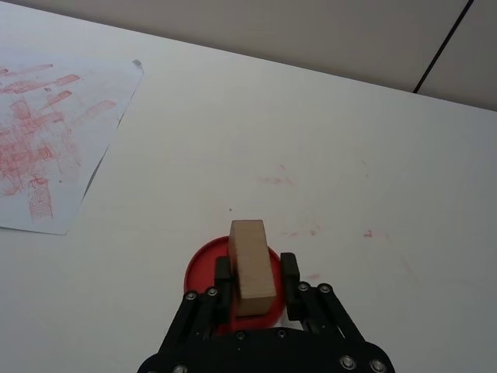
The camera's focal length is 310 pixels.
What length does the stamp have in inches? 2.0 in
need width of the stamp
I need it in inches. 0.8 in
Camera-to-stamp range in inches? 6.5 in
